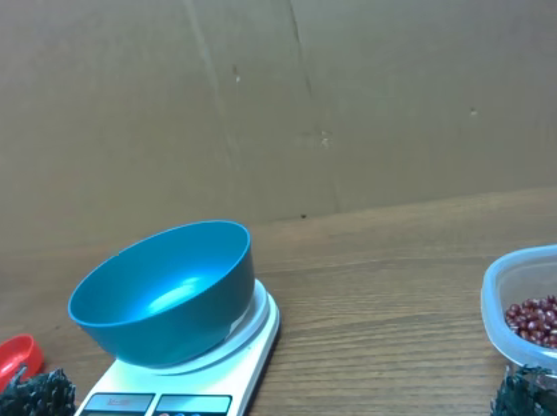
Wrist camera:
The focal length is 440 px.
After spinning the image half a turn, is the red scoop at (18, 351) on the right-hand side?
Yes.
In normalised coordinates running from -1 at the left edge to +1 at the right edge, is the blue bowl at (127, 307)'s horizontal coordinate negative or positive?
Negative.
